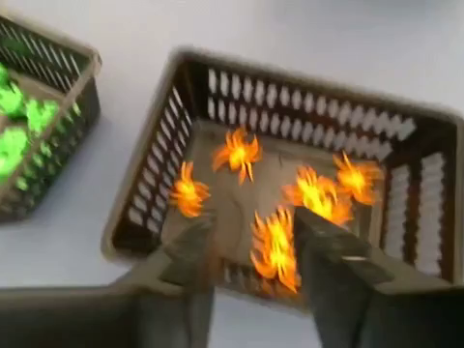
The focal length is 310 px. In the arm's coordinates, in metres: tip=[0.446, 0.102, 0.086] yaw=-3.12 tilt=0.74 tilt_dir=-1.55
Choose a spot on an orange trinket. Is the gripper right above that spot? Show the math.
Orange trinket: at (275, 241)
Where the gripper would land: (241, 256)
Offset right in the picture: about 0.019 m
Offset up in the picture: about 0.009 m
Picture right, in the arm's axes = (cos(yaw), sin(yaw)) = (cos(-3.12), sin(-3.12)) = (-1.000, -0.022)
Picture up, in the arm's axes = (-sin(yaw), cos(yaw)) = (0.022, -1.000)
Move = offset right * picture right + offset up * picture up = 0.019 * (-1.000, -0.022) + 0.009 * (0.022, -1.000) = (-0.019, -0.009) m
Goal = tip + move = (0.446, 0.102) + (-0.019, -0.009) = (0.427, 0.093) m
Length of the move = sqrt((-0.019)^2 + (-0.009)^2) = 0.021 m
Lined up (within 0.02 m)? 0.021 >= 0.02, so no
